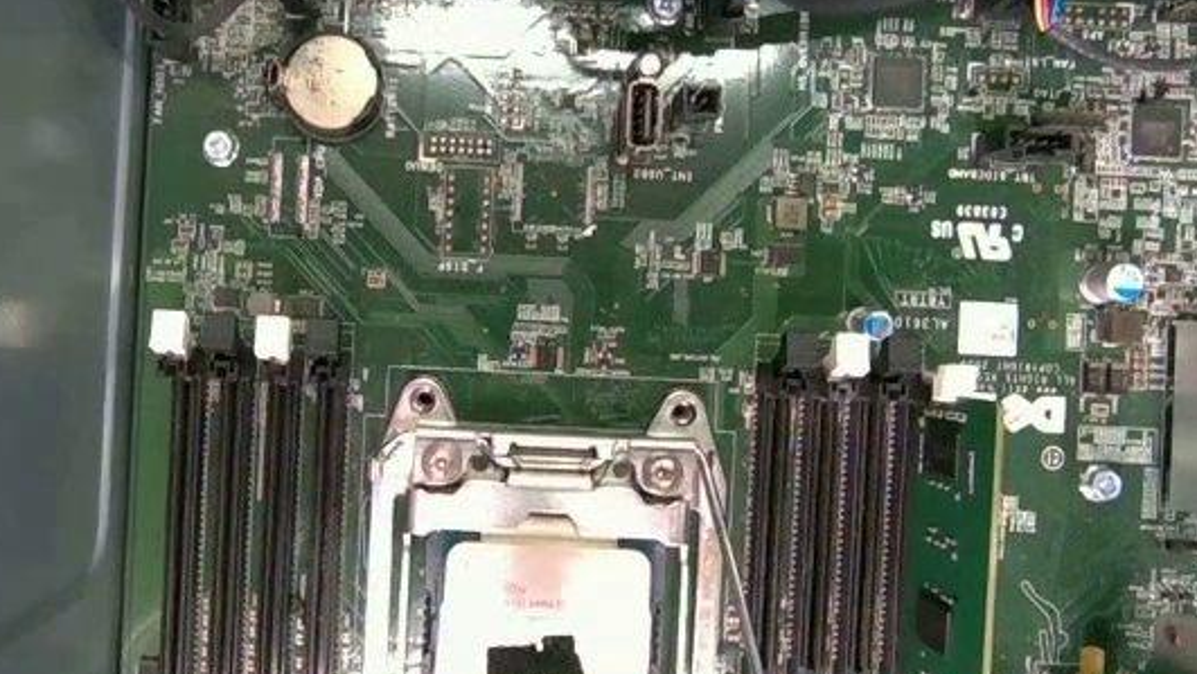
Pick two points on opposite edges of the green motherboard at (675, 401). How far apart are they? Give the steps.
Actual size ≈ 22.5 cm
Opposite edges: (135, 392), (1168, 410)
Size in pixels = √((1168 − 135)² + (410 − 392)²) = 1033 px
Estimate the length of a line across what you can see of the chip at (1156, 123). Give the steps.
Actual size ≈ 1.2 cm
Opposite edges: (1156, 102), (1156, 158)
Size in pixels = 158 − 102 = 56 px
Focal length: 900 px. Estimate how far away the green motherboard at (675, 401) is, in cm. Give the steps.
Depth = focal length × actual size / size in pixels = 900 × 22.5 / 1033 = 19.6 cm
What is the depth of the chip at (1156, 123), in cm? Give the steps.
Depth = focal length × actual size / size in pixels = 900 × 1.2 / 56 = 19.3 cm
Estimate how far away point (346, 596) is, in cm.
19.0
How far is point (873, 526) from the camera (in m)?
0.188
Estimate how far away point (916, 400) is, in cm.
18.5
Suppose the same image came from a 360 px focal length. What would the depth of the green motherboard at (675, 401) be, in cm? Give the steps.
Depth = focal length × actual size / size in pixels = 360 × 22.5 / 1033 = 7.8 cm
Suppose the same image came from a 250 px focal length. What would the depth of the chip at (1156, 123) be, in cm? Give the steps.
Depth = focal length × actual size / size in pixels = 250 × 1.2 / 56 = 5.4 cm
